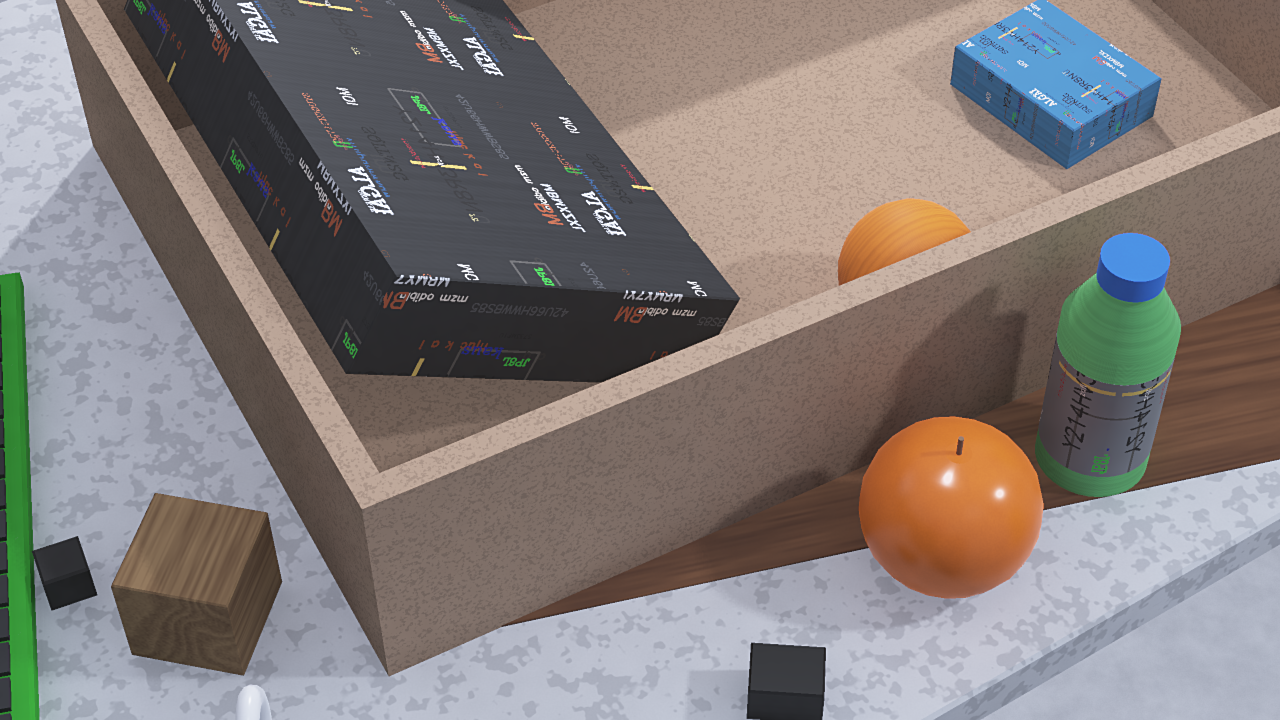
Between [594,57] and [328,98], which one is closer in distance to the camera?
[328,98]

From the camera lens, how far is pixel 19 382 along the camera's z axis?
108.6 centimetres

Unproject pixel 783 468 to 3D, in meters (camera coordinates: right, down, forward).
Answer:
(0.067, 0.051, 1.030)

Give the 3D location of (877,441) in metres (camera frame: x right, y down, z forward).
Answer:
(0.113, 0.039, 1.054)

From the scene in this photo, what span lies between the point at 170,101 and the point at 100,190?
62mm

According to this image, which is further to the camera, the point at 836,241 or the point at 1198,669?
the point at 1198,669

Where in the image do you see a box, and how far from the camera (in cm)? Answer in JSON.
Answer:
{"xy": [1055, 82], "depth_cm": 120.4}

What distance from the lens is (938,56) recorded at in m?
1.264

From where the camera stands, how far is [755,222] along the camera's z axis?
3.850ft

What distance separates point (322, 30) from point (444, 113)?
0.246 ft

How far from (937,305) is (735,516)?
0.452 ft

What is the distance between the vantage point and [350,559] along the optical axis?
96.4 cm

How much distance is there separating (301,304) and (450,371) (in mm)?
166

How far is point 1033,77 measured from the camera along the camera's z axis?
1.207 meters

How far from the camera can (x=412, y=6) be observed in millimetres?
1163

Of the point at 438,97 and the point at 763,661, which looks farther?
the point at 438,97

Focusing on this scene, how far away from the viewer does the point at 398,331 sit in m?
0.964

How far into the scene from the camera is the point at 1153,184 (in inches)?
40.26
